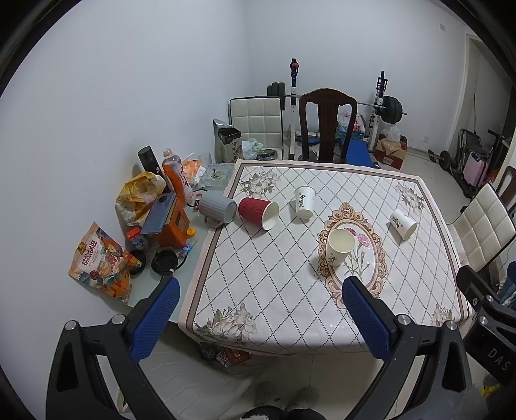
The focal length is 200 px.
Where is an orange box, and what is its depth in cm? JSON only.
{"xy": [170, 226], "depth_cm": 50.2}
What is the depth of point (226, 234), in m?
0.60
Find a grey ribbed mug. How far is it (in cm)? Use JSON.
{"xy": [216, 208], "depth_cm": 58.4}
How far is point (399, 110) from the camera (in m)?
1.46
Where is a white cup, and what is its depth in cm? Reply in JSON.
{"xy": [401, 224], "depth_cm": 50.5}
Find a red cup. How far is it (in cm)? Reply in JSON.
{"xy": [258, 212], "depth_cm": 55.5}
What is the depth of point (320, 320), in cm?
40.9
